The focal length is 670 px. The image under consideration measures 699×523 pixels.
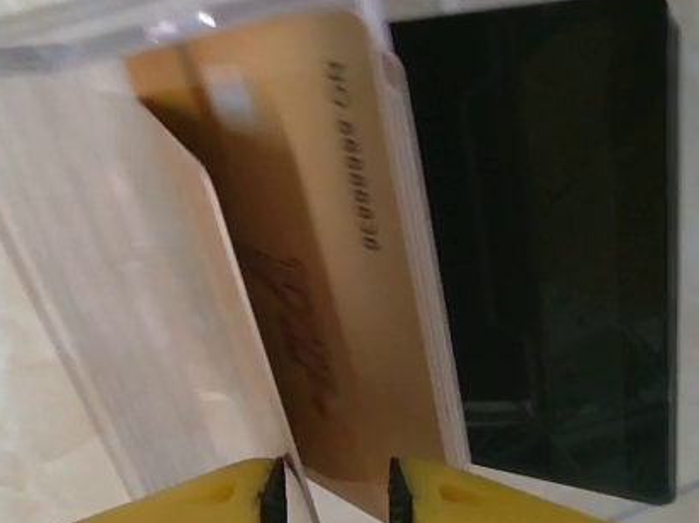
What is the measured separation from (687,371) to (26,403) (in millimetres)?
193

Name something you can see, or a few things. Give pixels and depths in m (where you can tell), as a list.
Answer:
- clear box (80, 214)
- black card (539, 231): 0.100 m
- gold credit card (318, 214): 0.090 m

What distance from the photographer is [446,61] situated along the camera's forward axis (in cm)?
9.1

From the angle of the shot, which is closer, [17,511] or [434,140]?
[434,140]

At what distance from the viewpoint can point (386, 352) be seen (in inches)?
3.76

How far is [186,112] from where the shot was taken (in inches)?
3.96

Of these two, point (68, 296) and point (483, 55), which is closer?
point (483, 55)

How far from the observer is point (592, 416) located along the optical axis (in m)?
0.114

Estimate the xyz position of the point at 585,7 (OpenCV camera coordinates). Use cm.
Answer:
(2.9, -3.1, 8.1)

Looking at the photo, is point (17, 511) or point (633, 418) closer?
point (633, 418)

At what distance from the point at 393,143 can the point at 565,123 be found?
1.09 inches

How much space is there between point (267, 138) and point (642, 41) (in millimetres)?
48

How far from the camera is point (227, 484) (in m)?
0.082

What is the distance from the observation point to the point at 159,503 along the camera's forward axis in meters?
0.077

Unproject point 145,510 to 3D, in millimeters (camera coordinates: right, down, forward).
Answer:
(-23, 28, 75)

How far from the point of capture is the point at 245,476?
84 millimetres

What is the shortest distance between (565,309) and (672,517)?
18.4 cm

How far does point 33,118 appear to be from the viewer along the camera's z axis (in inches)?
4.26
